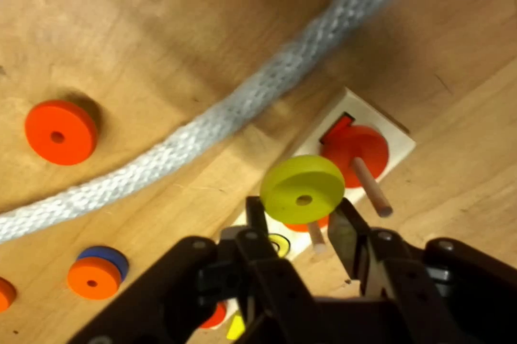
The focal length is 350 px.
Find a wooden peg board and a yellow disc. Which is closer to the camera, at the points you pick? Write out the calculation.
Wooden peg board: at (353, 105), depth ≈ 19.1 cm
Yellow disc: at (302, 179), depth ≈ 14.8 cm
Depths: 14.8 < 19.1
Closer to the camera: yellow disc
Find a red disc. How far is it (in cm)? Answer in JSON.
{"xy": [372, 147], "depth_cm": 19.1}
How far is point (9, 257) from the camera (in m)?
0.265
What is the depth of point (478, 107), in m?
0.197
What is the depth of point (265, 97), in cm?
18.4
